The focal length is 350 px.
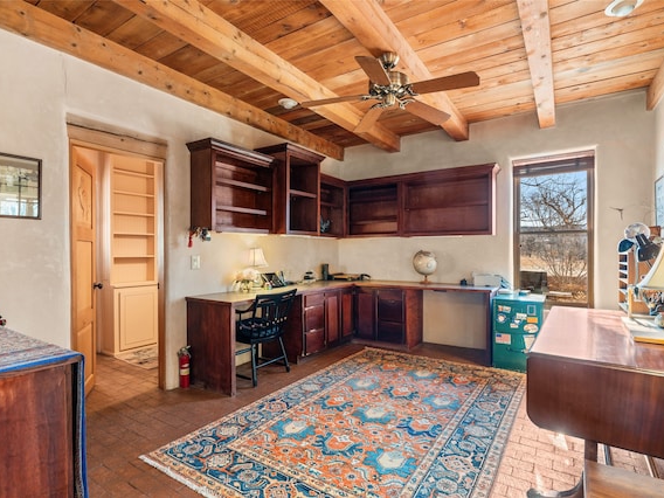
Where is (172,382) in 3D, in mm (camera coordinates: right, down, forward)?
(-1468, 1235, 3302)

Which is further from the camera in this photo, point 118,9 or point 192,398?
point 192,398

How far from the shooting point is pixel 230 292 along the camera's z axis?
3.72m

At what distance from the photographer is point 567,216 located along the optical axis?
4.01 metres

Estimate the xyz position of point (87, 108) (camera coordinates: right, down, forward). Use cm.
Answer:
(-184, -106, 272)

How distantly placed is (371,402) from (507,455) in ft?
3.52

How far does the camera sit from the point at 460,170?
429cm

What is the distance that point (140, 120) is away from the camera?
3.05 m

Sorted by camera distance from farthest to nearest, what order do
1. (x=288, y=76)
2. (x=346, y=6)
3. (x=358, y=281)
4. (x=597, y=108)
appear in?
(x=358, y=281) → (x=597, y=108) → (x=288, y=76) → (x=346, y=6)

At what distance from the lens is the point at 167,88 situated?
126 inches

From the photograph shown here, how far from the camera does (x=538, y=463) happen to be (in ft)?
6.70

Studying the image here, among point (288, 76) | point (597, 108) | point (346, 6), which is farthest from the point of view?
point (597, 108)

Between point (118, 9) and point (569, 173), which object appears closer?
point (118, 9)

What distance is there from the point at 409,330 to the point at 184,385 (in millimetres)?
2575

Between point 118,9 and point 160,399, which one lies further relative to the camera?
point 160,399

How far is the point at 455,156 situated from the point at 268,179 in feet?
7.96

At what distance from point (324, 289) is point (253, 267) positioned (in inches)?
34.0

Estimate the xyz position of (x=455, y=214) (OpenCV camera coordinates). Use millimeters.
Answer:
(1598, -445, 4499)

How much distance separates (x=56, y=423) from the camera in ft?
5.03

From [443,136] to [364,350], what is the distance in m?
2.97

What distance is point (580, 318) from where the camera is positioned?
2258mm

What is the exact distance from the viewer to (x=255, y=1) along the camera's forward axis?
7.33 ft

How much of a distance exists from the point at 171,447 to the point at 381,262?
3509mm
